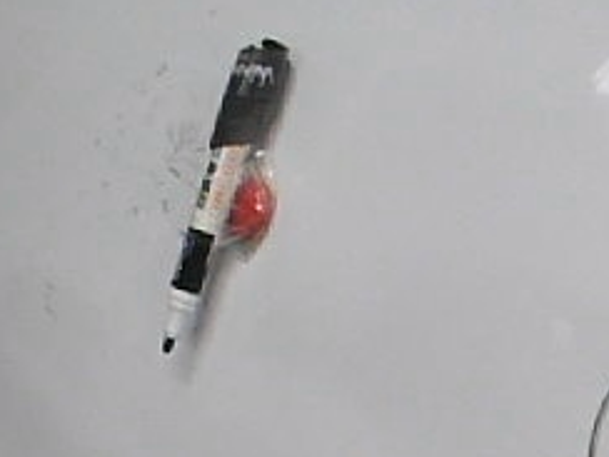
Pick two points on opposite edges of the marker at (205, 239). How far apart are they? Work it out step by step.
Real span ≈ 14.7 cm
Edges: (168, 351), (272, 41)
Span in pixels = √((272 - 168)² + (351 - 41)²) = 327 px
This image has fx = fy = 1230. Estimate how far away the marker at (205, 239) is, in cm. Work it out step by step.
Distance from the camera = focal length · real span / span in pixels = 1230 · 14.7 / 327 = 55.3 cm
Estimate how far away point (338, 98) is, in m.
0.50
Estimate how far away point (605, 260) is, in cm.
41.7
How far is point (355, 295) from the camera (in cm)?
49.9
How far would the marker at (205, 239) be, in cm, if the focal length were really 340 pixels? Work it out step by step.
Distance from the camera = focal length · real span / span in pixels = 340 · 14.7 / 327 = 15.3 cm
